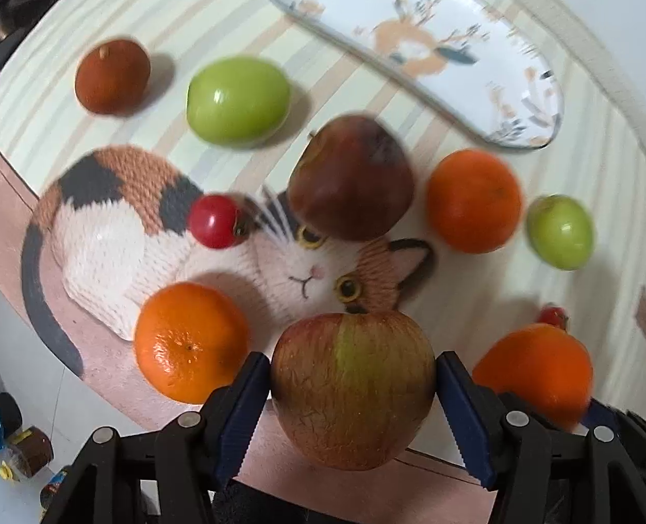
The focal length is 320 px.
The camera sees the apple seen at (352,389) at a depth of 9 centimetres.
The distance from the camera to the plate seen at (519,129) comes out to 20 centimetres.
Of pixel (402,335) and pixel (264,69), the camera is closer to pixel (402,335).
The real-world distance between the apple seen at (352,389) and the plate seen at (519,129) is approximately 23 centimetres.
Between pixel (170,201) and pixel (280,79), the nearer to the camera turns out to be pixel (280,79).
